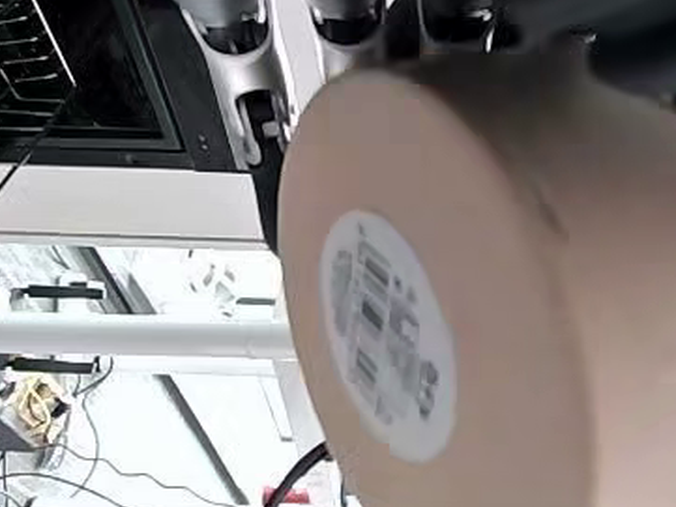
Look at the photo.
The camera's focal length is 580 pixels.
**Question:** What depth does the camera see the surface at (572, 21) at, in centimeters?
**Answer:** Around 6.2 cm

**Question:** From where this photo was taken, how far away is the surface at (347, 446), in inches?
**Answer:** Around 4.6 in

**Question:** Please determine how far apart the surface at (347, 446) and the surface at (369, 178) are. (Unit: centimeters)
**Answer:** Around 5.7 cm

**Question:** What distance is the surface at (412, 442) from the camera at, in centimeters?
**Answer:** Around 9.7 cm

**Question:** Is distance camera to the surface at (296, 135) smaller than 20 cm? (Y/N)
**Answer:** Y

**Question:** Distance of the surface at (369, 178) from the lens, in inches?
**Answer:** Around 3.6 in

